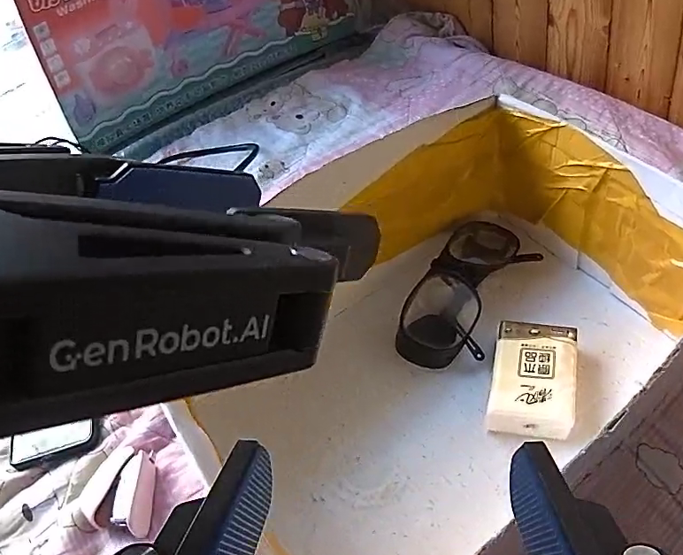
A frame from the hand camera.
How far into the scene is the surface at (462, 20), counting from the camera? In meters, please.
0.711 m

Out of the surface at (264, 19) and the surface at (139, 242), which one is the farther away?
the surface at (264, 19)

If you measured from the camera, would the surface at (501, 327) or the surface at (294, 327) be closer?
the surface at (294, 327)

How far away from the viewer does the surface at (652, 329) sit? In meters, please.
0.346 m

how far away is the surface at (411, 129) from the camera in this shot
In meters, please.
0.363 m

